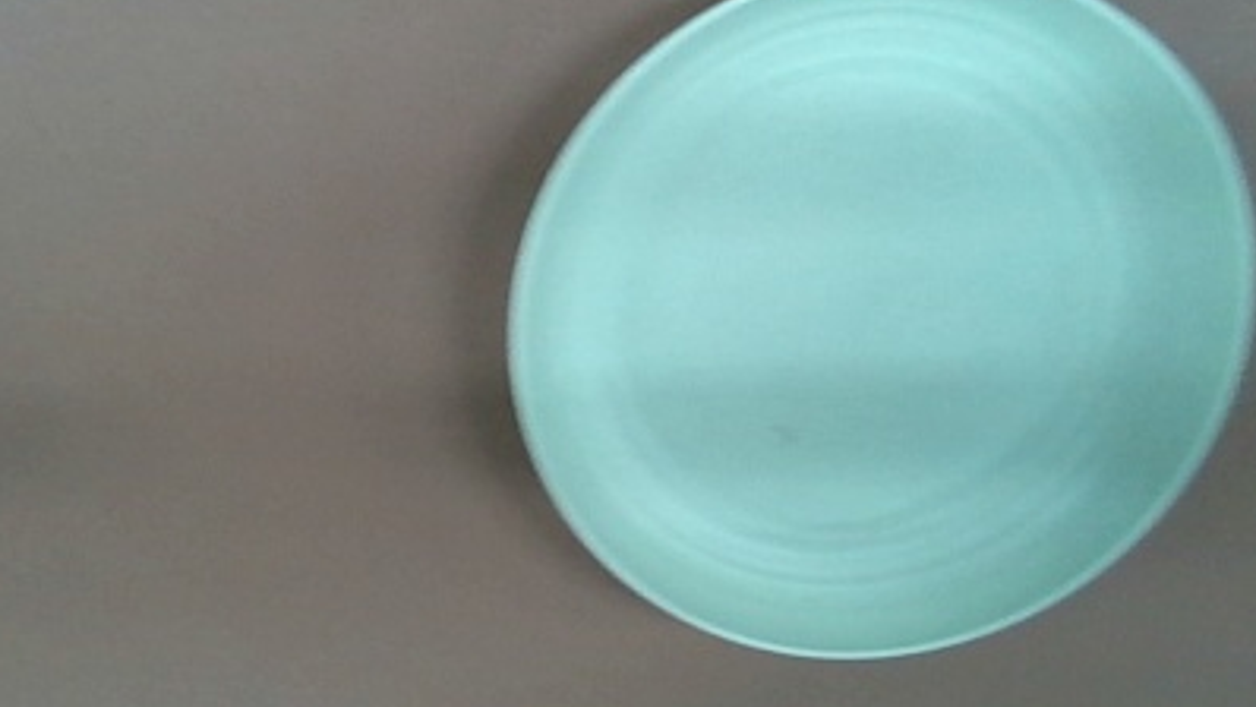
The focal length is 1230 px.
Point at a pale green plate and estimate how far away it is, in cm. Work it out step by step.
Position in the image: (888, 276)
Opposite edges: (512, 304), (1254, 304)
Size in pixels = 1254 − 512 = 742 px
True size ≈ 22.7 cm
Depth = focal length × true size ÷ size in pixels = 1230 × 22.7 ÷ 742 = 37.6 cm
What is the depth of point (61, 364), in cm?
40.3
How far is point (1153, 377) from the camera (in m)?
0.39
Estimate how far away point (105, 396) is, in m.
0.41
